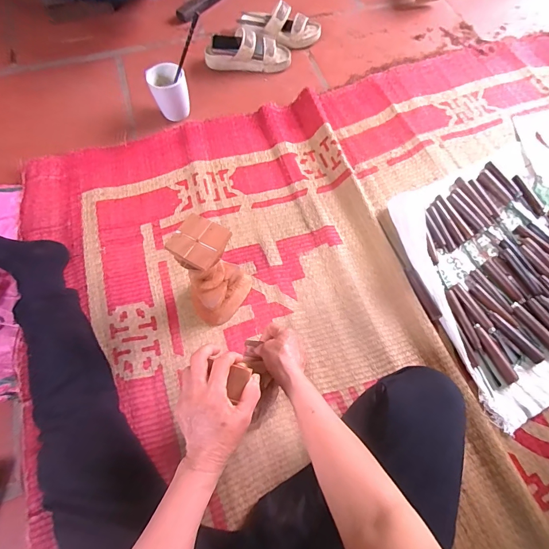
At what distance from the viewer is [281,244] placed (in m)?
0.761

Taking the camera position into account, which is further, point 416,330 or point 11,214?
point 11,214

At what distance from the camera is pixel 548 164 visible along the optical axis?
2.704 ft

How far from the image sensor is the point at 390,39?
3.422 ft

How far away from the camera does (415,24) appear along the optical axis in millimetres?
1070

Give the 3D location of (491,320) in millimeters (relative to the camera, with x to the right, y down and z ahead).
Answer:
(412, 88, 667)

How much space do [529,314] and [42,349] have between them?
2.801ft

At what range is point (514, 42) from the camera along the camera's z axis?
1.026m

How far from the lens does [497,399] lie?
61.1cm

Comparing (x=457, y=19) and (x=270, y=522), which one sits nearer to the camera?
(x=270, y=522)

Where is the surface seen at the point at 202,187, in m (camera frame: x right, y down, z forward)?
(-0.158, -0.192, 0.820)

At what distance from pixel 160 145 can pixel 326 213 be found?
42.6 cm

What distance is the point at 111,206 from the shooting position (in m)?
0.790

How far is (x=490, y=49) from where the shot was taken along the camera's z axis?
1019mm

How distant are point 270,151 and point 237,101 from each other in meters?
0.203

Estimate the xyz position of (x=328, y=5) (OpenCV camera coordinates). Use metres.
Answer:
(0.166, -0.819, 1.113)

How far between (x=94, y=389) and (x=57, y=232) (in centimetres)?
36.5

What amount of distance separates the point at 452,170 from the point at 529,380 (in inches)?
18.96

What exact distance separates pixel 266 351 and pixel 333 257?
0.281 m

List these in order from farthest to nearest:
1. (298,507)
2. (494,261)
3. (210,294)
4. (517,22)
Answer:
1. (517,22)
2. (494,261)
3. (210,294)
4. (298,507)

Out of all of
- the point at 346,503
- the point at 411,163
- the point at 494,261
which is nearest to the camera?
the point at 346,503

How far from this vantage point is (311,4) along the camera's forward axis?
3.642 ft

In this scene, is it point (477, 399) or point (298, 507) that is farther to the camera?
point (477, 399)
